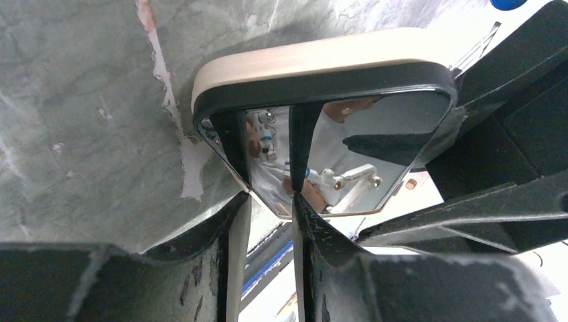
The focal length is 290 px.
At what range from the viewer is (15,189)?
0.069 metres

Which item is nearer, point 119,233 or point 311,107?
point 311,107

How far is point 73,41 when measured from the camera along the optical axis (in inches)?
2.38

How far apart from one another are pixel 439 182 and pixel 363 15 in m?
0.110

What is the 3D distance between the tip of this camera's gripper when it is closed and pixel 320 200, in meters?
0.025

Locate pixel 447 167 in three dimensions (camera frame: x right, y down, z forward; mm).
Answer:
(100, 3, 174)

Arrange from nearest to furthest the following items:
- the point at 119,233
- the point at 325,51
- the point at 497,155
the point at 325,51
the point at 119,233
the point at 497,155

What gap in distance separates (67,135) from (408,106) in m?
0.091

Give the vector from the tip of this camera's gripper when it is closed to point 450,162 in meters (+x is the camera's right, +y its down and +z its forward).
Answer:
(0.107, -0.018, 0.024)

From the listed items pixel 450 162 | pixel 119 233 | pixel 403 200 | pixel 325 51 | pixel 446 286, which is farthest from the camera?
pixel 403 200

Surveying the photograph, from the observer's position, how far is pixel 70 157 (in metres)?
0.074

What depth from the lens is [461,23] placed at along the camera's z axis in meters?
0.308

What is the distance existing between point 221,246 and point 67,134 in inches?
1.90

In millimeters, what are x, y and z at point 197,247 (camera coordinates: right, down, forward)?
(-23, 23, 77)

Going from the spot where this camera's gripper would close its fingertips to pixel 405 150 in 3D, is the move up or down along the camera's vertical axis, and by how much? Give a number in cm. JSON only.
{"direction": "up", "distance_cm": 2.2}

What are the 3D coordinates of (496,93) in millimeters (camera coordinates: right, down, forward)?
(97, -31, 130)

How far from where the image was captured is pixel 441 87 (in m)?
0.078

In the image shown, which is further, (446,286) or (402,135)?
(402,135)

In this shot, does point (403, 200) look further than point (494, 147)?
Yes

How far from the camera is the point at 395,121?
0.299ft

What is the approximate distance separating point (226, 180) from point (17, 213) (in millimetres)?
77

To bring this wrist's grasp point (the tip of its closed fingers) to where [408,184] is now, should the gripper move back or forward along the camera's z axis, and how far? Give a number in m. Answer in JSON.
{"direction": "forward", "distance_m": 0.728}

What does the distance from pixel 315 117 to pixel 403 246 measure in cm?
9.2

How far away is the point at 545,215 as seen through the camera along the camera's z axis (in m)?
0.109

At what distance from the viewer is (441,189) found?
0.179m

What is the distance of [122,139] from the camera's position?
8.3cm

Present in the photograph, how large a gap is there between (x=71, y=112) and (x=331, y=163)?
0.287 feet
